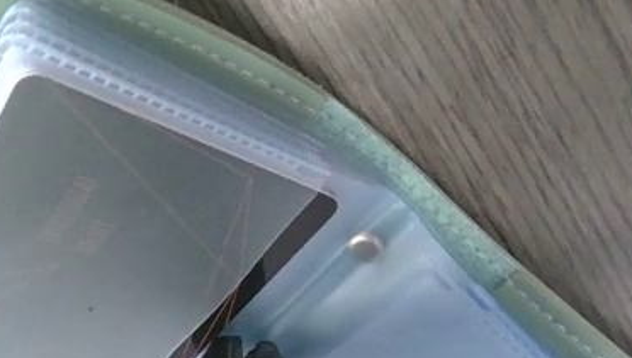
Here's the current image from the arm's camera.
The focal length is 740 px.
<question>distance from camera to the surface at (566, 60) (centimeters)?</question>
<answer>About 11.4 cm</answer>
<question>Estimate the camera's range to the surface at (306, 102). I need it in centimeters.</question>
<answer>About 12.3 cm</answer>
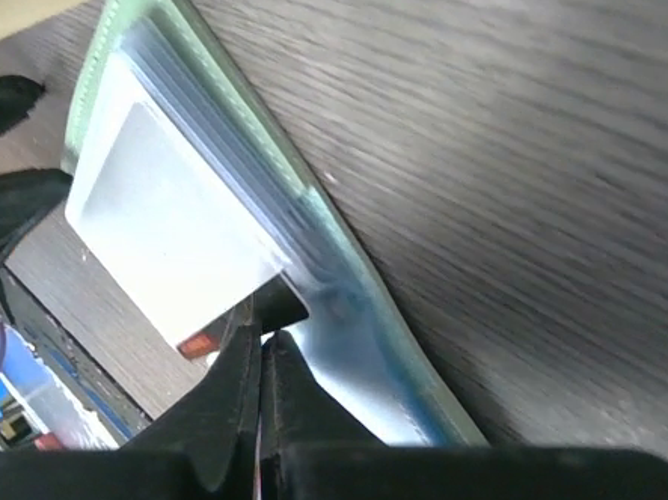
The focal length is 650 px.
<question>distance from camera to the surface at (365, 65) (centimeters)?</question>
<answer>About 9.9 cm</answer>
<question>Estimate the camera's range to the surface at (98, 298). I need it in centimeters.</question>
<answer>About 28.8 cm</answer>
